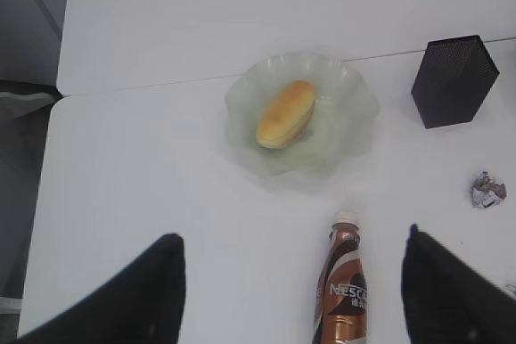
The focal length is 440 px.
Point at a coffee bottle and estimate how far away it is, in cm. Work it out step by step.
Location: (339, 337)
Edge pixels: (317, 284), (366, 286)
Size in pixels = √((366 - 317)² + (286 - 284)²) = 49 px
True size ≈ 5.4 cm
Distance = focal length · true size / size in pixels = 440 · 5.4 / 49 = 48.5 cm
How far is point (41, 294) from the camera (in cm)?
54.2
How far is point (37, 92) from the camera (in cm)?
158.4
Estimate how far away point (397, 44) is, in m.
0.742
